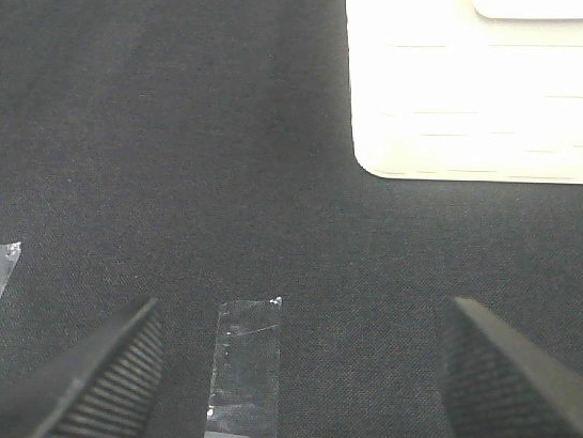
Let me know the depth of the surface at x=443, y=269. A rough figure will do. Roughly 0.38 meters from the viewpoint.
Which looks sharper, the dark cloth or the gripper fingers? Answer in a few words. The dark cloth
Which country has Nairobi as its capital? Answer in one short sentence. Nairobi is the capital of Kenya.
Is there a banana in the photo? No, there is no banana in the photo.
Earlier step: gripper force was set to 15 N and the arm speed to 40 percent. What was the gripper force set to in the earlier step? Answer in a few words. 15 N
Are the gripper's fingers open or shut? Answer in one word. Open
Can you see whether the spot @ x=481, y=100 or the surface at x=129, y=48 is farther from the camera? That would be the surface at x=129, y=48.
